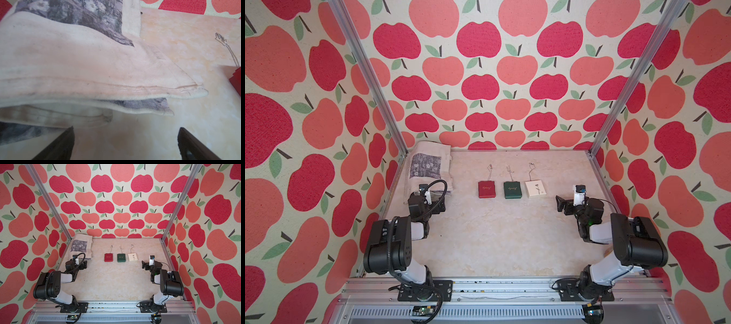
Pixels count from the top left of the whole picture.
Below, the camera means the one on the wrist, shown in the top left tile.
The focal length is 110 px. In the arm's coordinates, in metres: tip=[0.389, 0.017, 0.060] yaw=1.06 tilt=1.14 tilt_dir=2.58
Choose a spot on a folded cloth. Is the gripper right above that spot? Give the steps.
Folded cloth: pixel (75, 64)
Going straight down, the gripper lands at: (122, 139)
Error right in the image ~ -0.047 m
Error up in the image ~ 0.039 m
Image right, in the arm's axes = (cos(yaw), sin(yaw)) = (cos(1.06), sin(1.06)) = (0.489, 0.872)
Image up, in the arm's axes = (-sin(yaw), cos(yaw)) = (-0.872, 0.489)
Move = error right * image right + error up * image up = -0.047 * (0.489, 0.872) + 0.039 * (-0.872, 0.489) = (-0.057, -0.022) m
Goal = tip + move = (0.389, 0.017) + (-0.057, -0.022) = (0.332, -0.005) m
Length of the move = sqrt((-0.057)**2 + (-0.022)**2) = 0.061 m
Lined up (within 0.02 m)? 0.061 >= 0.02, so no
